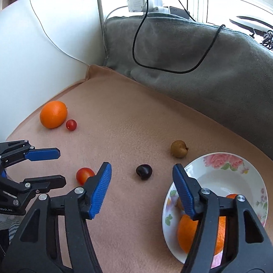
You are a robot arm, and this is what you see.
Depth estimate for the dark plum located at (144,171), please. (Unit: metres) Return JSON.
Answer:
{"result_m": 0.183}
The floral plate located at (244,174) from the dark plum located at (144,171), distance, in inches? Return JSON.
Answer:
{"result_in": 6.6}
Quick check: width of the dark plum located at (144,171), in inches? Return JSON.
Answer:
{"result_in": 0.9}
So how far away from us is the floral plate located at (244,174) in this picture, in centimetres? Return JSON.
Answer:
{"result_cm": 15.2}
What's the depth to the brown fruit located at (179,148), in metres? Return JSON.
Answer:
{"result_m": 0.196}
